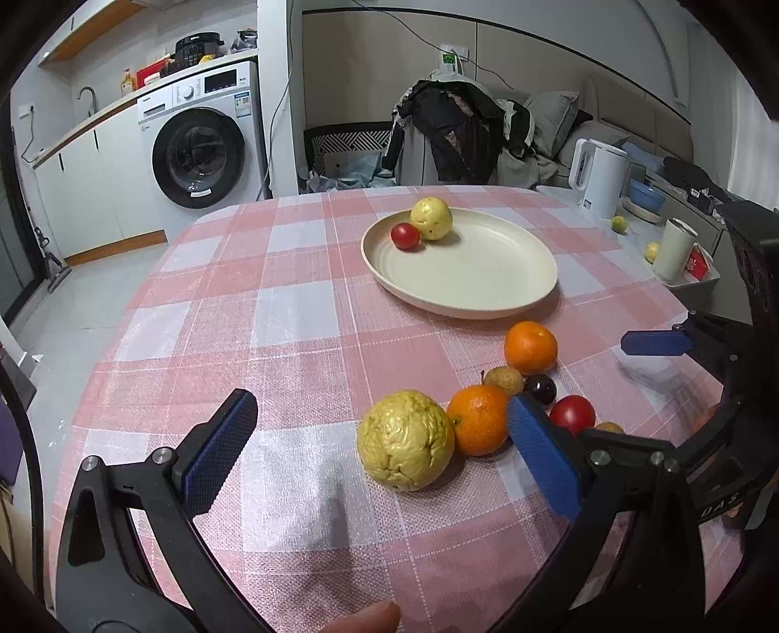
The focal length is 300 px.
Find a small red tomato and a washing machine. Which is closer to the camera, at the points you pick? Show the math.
Small red tomato: pixel (405, 235), depth: about 30.6 cm
Washing machine: pixel (199, 145), depth: about 111.5 cm
Compare the depths: 30.6 < 111.5
Closer: small red tomato
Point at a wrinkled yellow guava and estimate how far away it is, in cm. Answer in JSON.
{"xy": [405, 446], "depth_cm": 11.8}
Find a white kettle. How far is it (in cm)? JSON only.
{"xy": [602, 176], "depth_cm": 63.3}
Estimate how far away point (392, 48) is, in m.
1.247
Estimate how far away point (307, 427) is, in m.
0.168
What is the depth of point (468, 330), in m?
0.232
